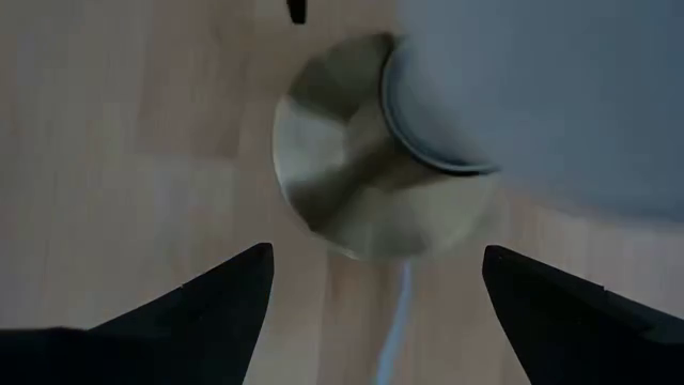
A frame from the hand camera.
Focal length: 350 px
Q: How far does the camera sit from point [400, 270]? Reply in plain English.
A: Close to 156 millimeters.
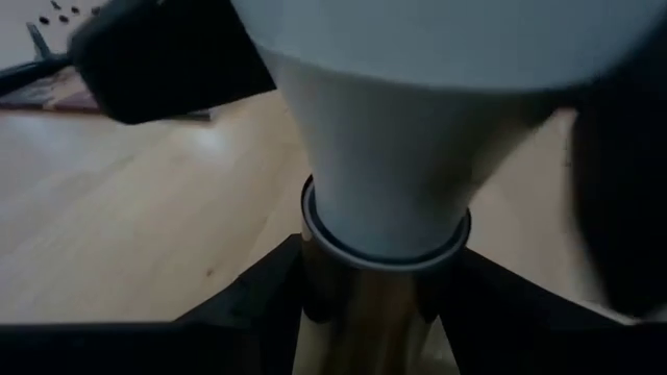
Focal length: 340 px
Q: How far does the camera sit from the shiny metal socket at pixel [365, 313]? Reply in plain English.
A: Close to 75 millimeters.
